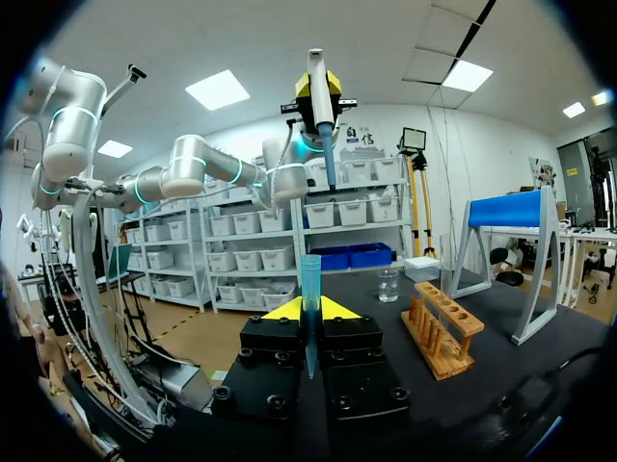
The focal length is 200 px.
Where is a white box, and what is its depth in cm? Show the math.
Location: (320, 214)
Opposite edges: (307, 216), (332, 214)
Span in the image = √((332 - 307)² + (216 - 214)²) = 25 px
Real span ≈ 24.3 cm
Distance = focal length × real span / span in the image = 200 × 24.3 / 25 = 194.4 cm
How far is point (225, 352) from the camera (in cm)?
135.8
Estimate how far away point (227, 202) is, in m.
2.18
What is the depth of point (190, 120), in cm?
229.8
